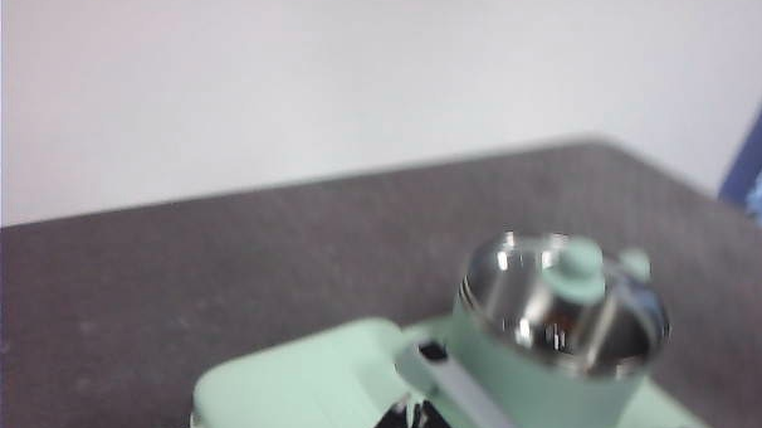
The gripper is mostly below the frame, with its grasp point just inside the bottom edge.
Tell me how much farther the gripper must advance to line up with the lid. Reply in plain English.
Around 345 mm to go.
What side-to-side motion aligns the claw with the lid? Reply in plain English.
Close to 96 mm to the right.
